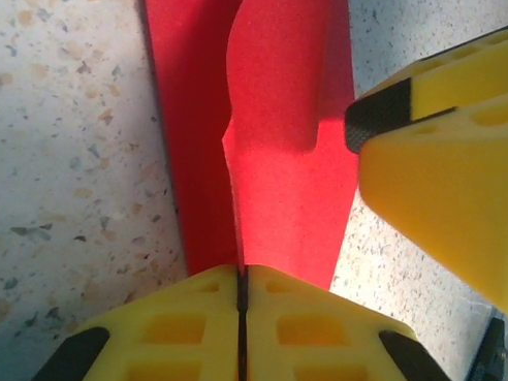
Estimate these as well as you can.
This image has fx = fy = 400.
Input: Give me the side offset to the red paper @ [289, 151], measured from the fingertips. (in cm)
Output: right 1.4 cm
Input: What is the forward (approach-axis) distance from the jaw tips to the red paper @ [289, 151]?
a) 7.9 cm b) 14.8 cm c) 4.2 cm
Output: c)
